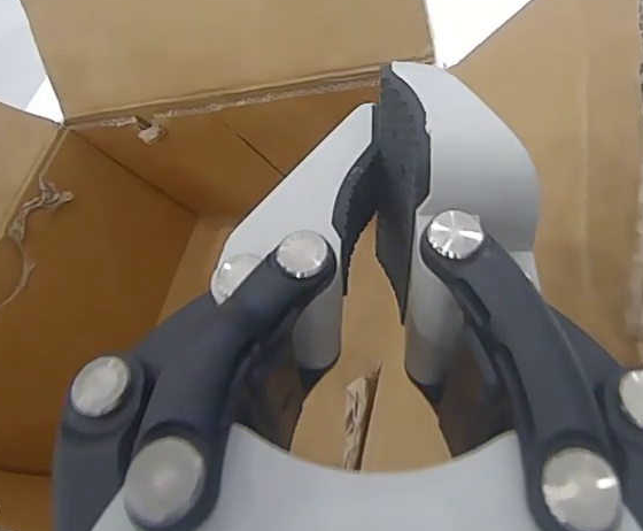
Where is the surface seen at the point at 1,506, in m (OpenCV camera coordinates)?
(-0.162, 0.119, 0.331)

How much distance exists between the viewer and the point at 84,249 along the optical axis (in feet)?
1.474

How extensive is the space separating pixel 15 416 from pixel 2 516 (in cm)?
12.5

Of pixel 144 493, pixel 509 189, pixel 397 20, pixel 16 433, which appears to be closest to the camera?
pixel 144 493

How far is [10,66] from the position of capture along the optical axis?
8.118ft

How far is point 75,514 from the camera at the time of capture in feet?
0.234

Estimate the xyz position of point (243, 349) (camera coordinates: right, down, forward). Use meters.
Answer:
(-0.011, 0.011, 0.082)

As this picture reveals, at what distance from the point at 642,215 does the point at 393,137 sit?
6.0 cm

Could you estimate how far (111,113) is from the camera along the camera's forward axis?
0.391 metres

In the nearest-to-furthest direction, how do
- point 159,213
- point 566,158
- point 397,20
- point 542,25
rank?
1. point 566,158
2. point 542,25
3. point 397,20
4. point 159,213

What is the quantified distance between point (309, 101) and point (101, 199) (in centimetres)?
22.4

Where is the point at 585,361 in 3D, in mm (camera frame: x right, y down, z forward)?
(35, 13, 77)

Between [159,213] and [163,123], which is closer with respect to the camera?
[163,123]

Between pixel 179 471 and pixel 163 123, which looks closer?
pixel 179 471

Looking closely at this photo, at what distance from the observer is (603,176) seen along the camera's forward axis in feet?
0.429

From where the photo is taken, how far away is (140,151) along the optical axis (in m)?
0.423

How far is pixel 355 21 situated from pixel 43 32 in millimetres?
255

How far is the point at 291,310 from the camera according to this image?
0.285 ft

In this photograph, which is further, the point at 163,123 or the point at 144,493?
the point at 163,123

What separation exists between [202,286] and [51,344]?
11.9cm

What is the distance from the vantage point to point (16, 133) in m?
0.399

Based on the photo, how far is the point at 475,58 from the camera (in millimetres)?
212

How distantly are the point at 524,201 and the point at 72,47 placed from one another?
14.89 inches
